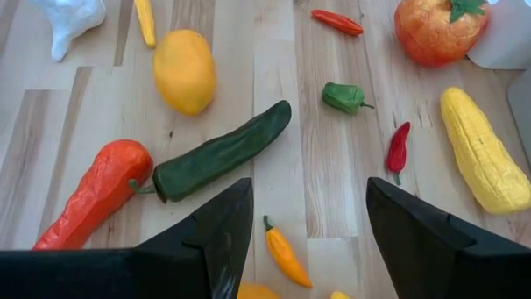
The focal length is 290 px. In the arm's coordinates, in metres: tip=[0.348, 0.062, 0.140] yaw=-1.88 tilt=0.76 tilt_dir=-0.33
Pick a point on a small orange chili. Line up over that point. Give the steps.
Small orange chili: at (284, 251)
Going straight down, the gripper lands at: (293, 230)
Gap right in the image ≈ -0.007 m
Gap up in the image ≈ -0.017 m
Image right, in the arm's axes = (cos(yaw), sin(yaw)) = (cos(-1.88), sin(-1.88)) = (-0.304, -0.953)
Image up, in the arm's axes = (-sin(yaw), cos(yaw)) = (0.953, -0.304)
Move = gap right × image right + gap up × image up = -0.007 × (-0.304, -0.953) + (-0.017) × (0.953, -0.304) = (-0.014, 0.012) m
New position = tip + move = (0.348, 0.062) + (-0.014, 0.012) = (0.334, 0.074) m
Distance to move = √((-0.014)² + 0.012²) = 0.018 m
Already lined up (within 0.02 m)? 0.018 < 0.02, so yes
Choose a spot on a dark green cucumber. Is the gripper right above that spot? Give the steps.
Dark green cucumber: at (221, 152)
Going straight down, the gripper lands at: (293, 230)
Gap right in the image ≈ -0.059 m
Gap up in the image ≈ 0.057 m
Image right, in the arm's axes = (cos(yaw), sin(yaw)) = (cos(-1.88), sin(-1.88)) = (-0.304, -0.953)
Image up, in the arm's axes = (-sin(yaw), cos(yaw)) = (0.953, -0.304)
Move = gap right × image right + gap up × image up = -0.059 × (-0.304, -0.953) + 0.057 × (0.953, -0.304) = (0.072, 0.039) m
New position = tip + move = (0.348, 0.062) + (0.072, 0.039) = (0.420, 0.101) m
Distance to move = √(0.072² + 0.039²) = 0.082 m
Lined up (within 0.02 m)? 0.082 ≥ 0.02, so no
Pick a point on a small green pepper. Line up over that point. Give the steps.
Small green pepper: at (344, 96)
Going straight down, the gripper lands at: (293, 230)
Gap right in the image ≈ 0.047 m
Gap up in the image ≈ 0.116 m
Image right, in the arm's axes = (cos(yaw), sin(yaw)) = (cos(-1.88), sin(-1.88)) = (-0.304, -0.953)
Image up, in the arm's axes = (-sin(yaw), cos(yaw)) = (0.953, -0.304)
Move = gap right × image right + gap up × image up = 0.047 × (-0.304, -0.953) + 0.116 × (0.953, -0.304) = (0.096, -0.080) m
New position = tip + move = (0.348, 0.062) + (0.096, -0.080) = (0.444, -0.018) m
Distance to move = √(0.096² + (-0.080)²) = 0.125 m
Already lined up (within 0.02 m)? 0.125 ≥ 0.02, so no
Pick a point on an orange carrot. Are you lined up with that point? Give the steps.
Orange carrot: at (92, 194)
Going straight down, the gripper lands at: (293, 230)
Gap right in the image ≈ -0.153 m
Gap up in the image ≈ 0.020 m
Image right, in the arm's axes = (cos(yaw), sin(yaw)) = (cos(-1.88), sin(-1.88)) = (-0.304, -0.953)
Image up, in the arm's axes = (-sin(yaw), cos(yaw)) = (0.953, -0.304)
Move = gap right × image right + gap up × image up = -0.153 × (-0.304, -0.953) + 0.020 × (0.953, -0.304) = (0.066, 0.140) m
New position = tip + move = (0.348, 0.062) + (0.066, 0.140) = (0.414, 0.202) m
Distance to move = √(0.066² + 0.140²) = 0.155 m
Lined up (within 0.02 m)? 0.155 ≥ 0.02, so no
